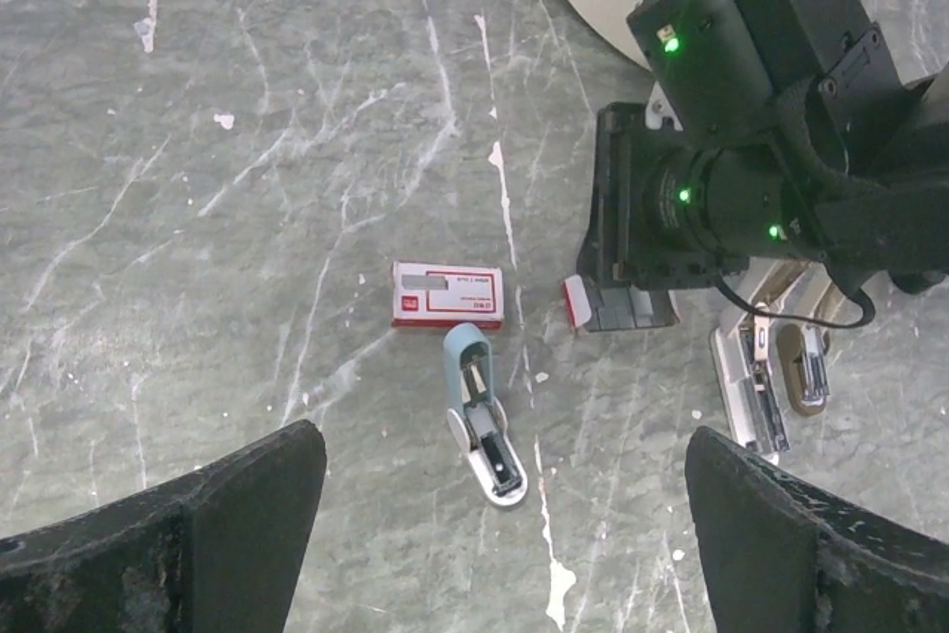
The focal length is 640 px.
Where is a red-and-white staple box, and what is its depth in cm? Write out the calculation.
Pixel: (447, 291)
Edge pixels: (393, 293), (504, 297)
Size in pixels = √((504 - 393)² + (297 - 293)²) = 111 px
True size ≈ 6.9 cm
Depth = focal length · true size / size in pixels = 640 · 6.9 / 111 = 39.8 cm
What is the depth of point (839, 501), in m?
0.10
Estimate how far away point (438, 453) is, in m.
0.38
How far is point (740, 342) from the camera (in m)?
0.46
